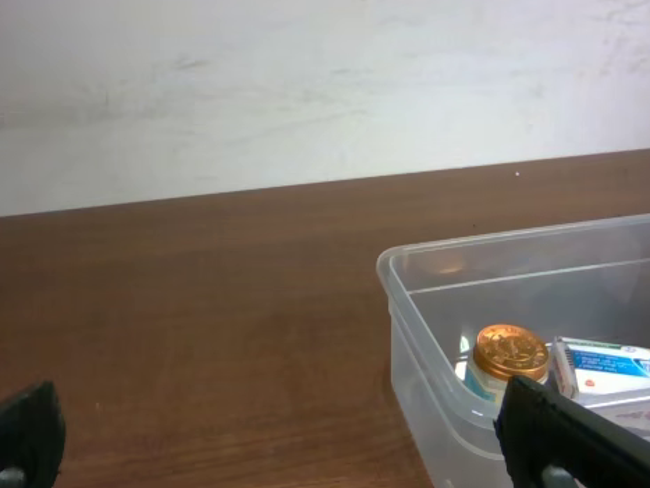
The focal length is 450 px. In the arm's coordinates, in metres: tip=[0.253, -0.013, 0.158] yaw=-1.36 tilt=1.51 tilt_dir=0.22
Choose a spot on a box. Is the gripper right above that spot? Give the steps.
Box: at (627, 367)
Spot straight below the gripper: below the image
Error right in the image ≈ 0.194 m
Error up in the image ≈ 0.128 m
Image right, in the arm's axes = (cos(yaw), sin(yaw)) = (cos(-1.36), sin(-1.36)) = (0.209, -0.978)
Image up, in the arm's axes = (-sin(yaw), cos(yaw)) = (0.978, 0.209)
Move = error right * image right + error up * image up = 0.194 * (0.209, -0.978) + 0.128 * (0.978, 0.209) = (0.166, -0.163) m
Goal = tip + move = (0.253, -0.013) + (0.166, -0.163) = (0.419, -0.176) m
Length of the move = sqrt(0.166^2 + (-0.163)^2) = 0.233 m
Lined up (within 0.02 m)? 0.233 >= 0.02, so no
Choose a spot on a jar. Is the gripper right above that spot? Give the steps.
Jar: at (508, 354)
Spot straight below the gripper: below the image
Error right in the image ≈ 0.121 m
Error up in the image ≈ 0.127 m
Image right, in the arm's axes = (cos(yaw), sin(yaw)) = (cos(-1.36), sin(-1.36)) = (0.209, -0.978)
Image up, in the arm's axes = (-sin(yaw), cos(yaw)) = (0.978, 0.209)
Move = error right * image right + error up * image up = 0.121 * (0.209, -0.978) + 0.127 * (0.978, 0.209) = (0.149, -0.092) m
Goal = tip + move = (0.253, -0.013) + (0.149, -0.092) = (0.402, -0.105) m
Length of the move = sqrt(0.149^2 + (-0.092)^2) = 0.175 m
Lined up (within 0.02 m)? 0.175 >= 0.02, so no
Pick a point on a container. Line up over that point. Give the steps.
Container: at (423, 264)
Spot straight below the gripper: below the image
Error right in the image ≈ 0.082 m
Error up in the image ≈ 0.177 m
Image right, in the arm's axes = (cos(yaw), sin(yaw)) = (cos(-1.36), sin(-1.36)) = (0.209, -0.978)
Image up, in the arm's axes = (-sin(yaw), cos(yaw)) = (0.978, 0.209)
Move = error right * image right + error up * image up = 0.082 * (0.209, -0.978) + 0.177 * (0.978, 0.209) = (0.190, -0.043) m
Goal = tip + move = (0.253, -0.013) + (0.190, -0.043) = (0.443, -0.056) m
Length of the move = sqrt(0.190^2 + (-0.043)^2) = 0.195 m
Lined up before moving (within 0.02 m)? 0.195 >= 0.02, so no
